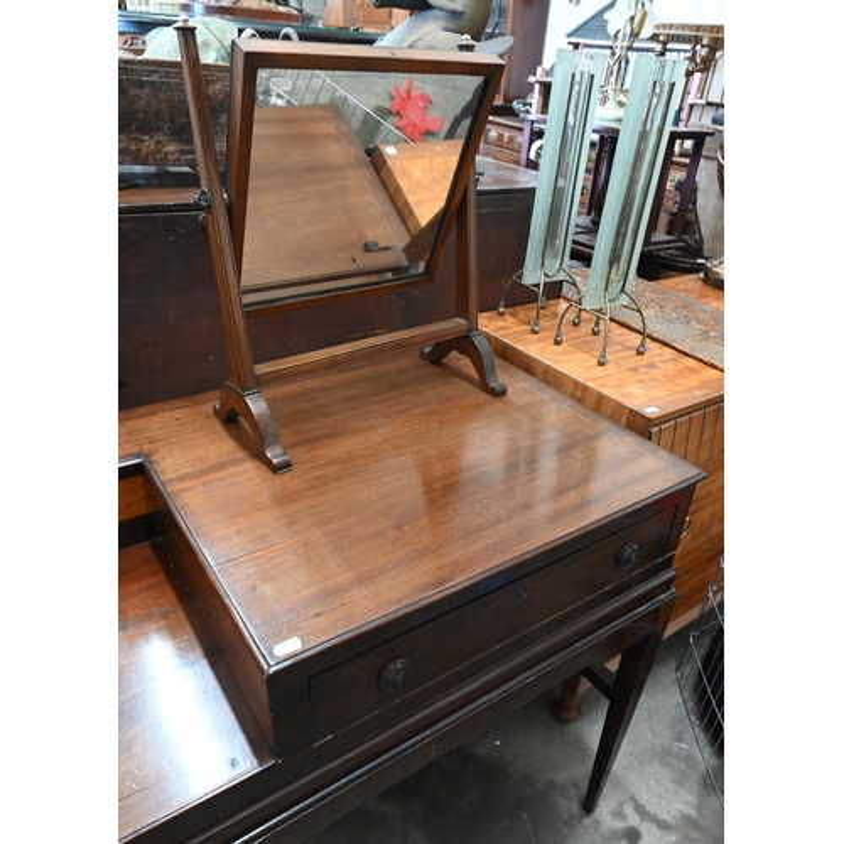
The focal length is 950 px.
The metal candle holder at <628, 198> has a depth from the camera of 52.7 inches.
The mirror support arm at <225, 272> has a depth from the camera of 41.3 inches.
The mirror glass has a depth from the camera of 44.6 inches.
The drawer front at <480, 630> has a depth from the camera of 40.1 inches.
